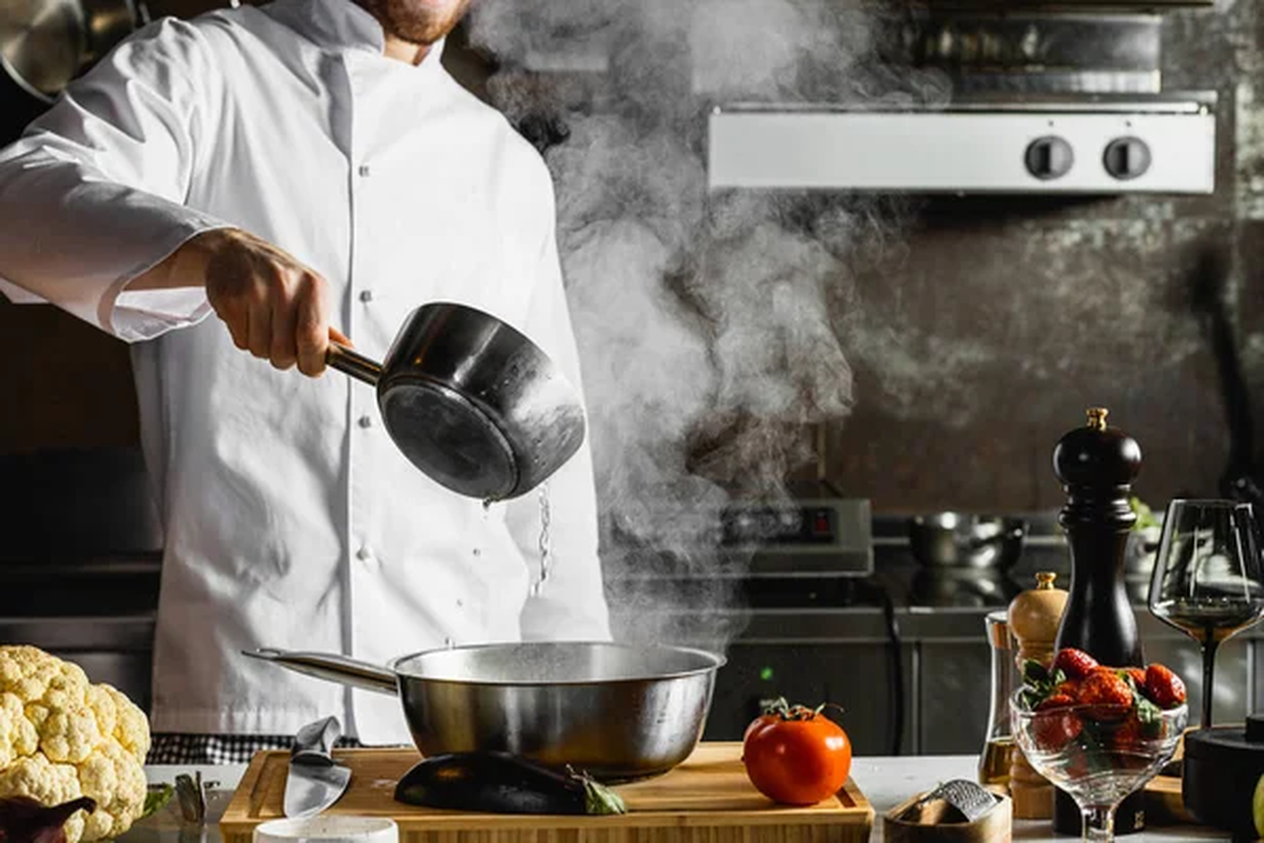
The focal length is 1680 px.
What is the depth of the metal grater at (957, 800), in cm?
130.1
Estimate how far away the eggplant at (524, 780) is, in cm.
128.6
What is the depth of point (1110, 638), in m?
1.521
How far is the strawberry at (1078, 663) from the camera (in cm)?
136.7
